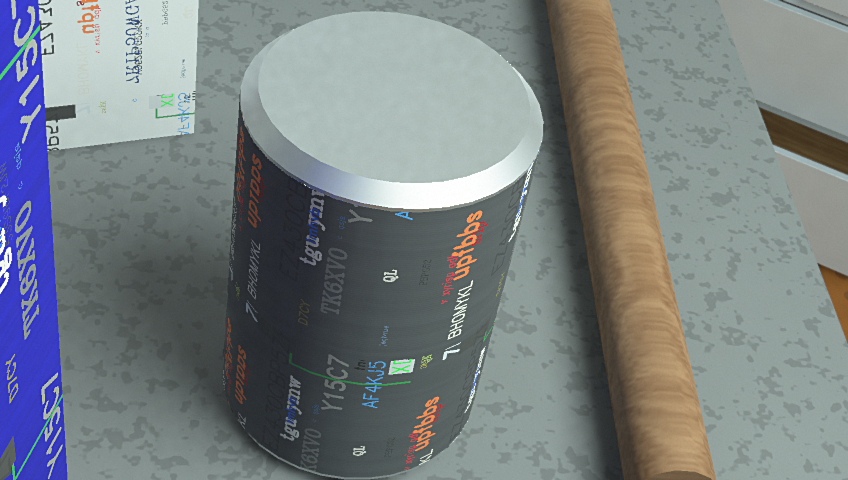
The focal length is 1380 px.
Do you think the can @ x=371, y=237 or the spot at x=445, y=7 is closer to the camera?
=> The can @ x=371, y=237
How far does the camera sit from the spot at x=422, y=235? A rough figure will do. Write numbers in words.
=> Thirty-two centimetres
The spot at x=309, y=49 — depth? A rough figure will do. Write numbers in words.
=> Thirty-four centimetres
Guess how far the spot at x=246, y=210 is from the lens. A rough figure will do. Write numbers in words.
=> Thirty-four centimetres
Roughly how far is the can @ x=371, y=237 from the spot at x=246, y=210 in the actual scene? A rough figure will do. Write numbers in words.
=> Four centimetres
Estimate the true distance between the spot at x=445, y=7 and the spot at x=177, y=86. A rough figure will do. Write numbers in words.
=> Fourteen centimetres
distance from camera to the spot at x=177, y=86? A rough figure will do. Write numbers in words.
=> Forty-six centimetres
what is distance of the spot at x=438, y=65 to the camera
A rough figure will do. Write numbers in words.
=> Thirty-four centimetres
